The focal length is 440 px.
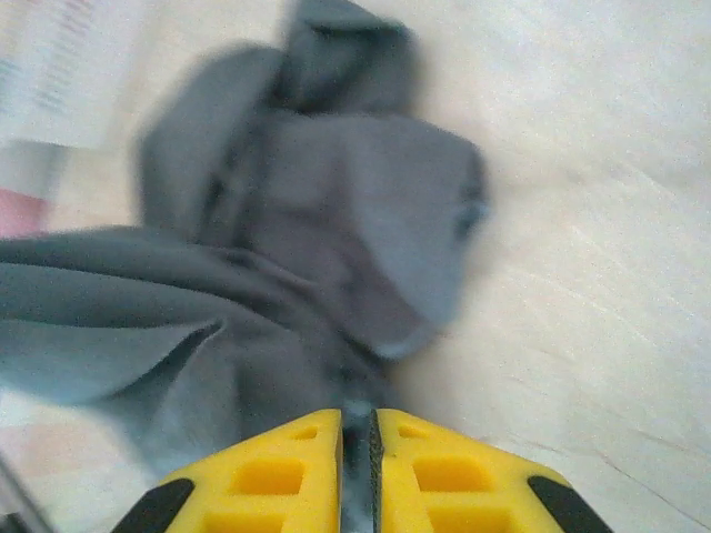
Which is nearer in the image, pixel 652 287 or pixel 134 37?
pixel 652 287

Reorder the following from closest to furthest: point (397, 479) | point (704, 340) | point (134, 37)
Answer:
point (397, 479)
point (704, 340)
point (134, 37)

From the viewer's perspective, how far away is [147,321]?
0.564 feet

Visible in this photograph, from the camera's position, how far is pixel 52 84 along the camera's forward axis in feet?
1.428

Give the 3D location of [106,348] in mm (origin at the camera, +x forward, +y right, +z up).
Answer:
(148, -83, -27)

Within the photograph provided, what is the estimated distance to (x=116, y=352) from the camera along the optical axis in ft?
0.487

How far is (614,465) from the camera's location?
0.172m

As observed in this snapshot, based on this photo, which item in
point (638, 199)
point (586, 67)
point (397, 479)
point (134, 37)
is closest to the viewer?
point (397, 479)

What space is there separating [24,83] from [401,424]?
0.504m

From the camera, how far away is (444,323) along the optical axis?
0.223 meters

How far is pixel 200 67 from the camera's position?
0.928 feet

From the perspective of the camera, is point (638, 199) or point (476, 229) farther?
point (476, 229)

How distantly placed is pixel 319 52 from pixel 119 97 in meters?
0.355

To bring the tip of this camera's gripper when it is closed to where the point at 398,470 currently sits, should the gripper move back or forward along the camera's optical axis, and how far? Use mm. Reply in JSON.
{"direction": "back", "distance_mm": 26}

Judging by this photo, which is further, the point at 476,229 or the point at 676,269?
the point at 476,229

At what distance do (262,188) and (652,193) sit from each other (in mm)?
193

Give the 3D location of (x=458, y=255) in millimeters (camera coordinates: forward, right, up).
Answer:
(206, 51, 6)

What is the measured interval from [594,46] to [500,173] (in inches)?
2.87

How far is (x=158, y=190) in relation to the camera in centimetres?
28.3

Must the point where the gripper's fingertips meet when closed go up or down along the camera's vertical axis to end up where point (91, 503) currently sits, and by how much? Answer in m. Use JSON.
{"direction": "down", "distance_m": 0.180}

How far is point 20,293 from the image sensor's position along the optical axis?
154 millimetres

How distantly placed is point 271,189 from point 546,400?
180mm

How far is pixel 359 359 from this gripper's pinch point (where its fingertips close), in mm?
129

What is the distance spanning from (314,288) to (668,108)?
179 millimetres

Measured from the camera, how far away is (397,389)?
234mm

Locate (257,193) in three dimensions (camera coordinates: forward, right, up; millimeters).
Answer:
(253, -54, 43)

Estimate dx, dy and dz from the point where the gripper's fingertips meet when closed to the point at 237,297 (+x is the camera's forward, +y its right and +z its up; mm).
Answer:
(118, -56, 21)
